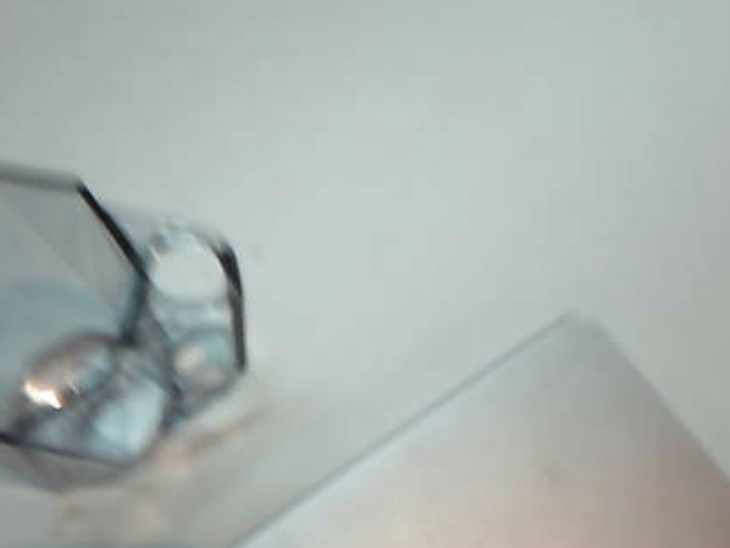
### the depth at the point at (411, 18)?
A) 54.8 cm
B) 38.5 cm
B)

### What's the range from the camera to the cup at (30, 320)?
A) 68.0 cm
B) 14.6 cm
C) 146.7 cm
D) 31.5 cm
D)

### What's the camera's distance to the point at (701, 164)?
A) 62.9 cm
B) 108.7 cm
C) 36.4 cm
C)

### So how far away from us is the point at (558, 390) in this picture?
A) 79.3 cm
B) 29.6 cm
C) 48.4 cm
B)

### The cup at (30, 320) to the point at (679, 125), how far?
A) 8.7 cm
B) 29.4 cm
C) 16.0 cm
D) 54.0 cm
B)

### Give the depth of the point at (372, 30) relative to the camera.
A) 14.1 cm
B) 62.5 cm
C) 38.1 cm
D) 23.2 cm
C)

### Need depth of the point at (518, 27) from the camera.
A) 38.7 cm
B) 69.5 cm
A)

